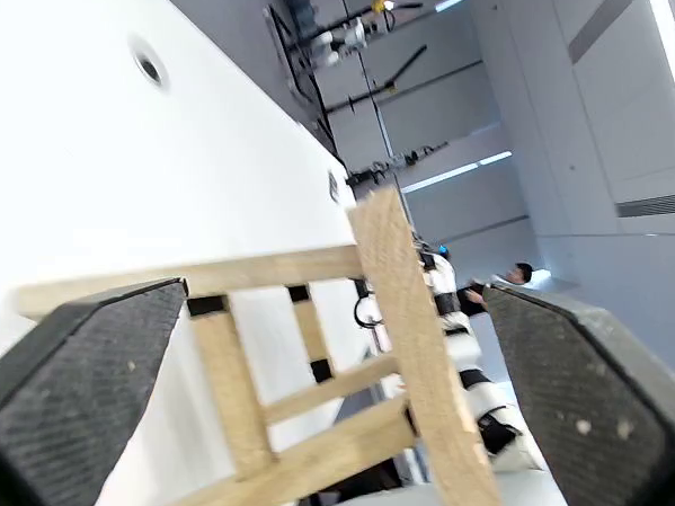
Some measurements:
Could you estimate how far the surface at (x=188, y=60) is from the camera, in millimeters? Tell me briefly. The surface at (x=188, y=60) has a depth from the camera of 516 mm.
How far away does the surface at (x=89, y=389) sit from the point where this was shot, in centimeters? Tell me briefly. The camera is separated from the surface at (x=89, y=389) by 5.9 cm.
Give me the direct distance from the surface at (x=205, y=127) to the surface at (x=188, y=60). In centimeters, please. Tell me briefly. The Euclidean distance from the surface at (x=205, y=127) to the surface at (x=188, y=60) measures 10.3 cm.
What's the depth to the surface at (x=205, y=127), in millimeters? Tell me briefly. The camera sees the surface at (x=205, y=127) at a depth of 504 mm.
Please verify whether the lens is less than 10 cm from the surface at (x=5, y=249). No.
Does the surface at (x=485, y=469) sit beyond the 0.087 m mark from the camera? Yes.
